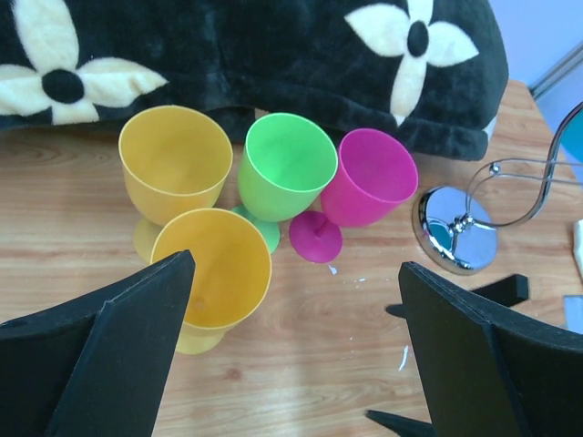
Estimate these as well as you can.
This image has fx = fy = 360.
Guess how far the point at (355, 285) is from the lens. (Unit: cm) Roughly 45.9 centimetres from the viewpoint.
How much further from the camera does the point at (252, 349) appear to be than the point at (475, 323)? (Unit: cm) It's 29.6 centimetres farther away.
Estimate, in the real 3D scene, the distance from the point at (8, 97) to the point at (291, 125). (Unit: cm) Straight line: 23.3 centimetres.
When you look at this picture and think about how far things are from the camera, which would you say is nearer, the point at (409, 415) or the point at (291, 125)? The point at (291, 125) is in front.
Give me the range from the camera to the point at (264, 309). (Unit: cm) It's 40.6 centimetres away.
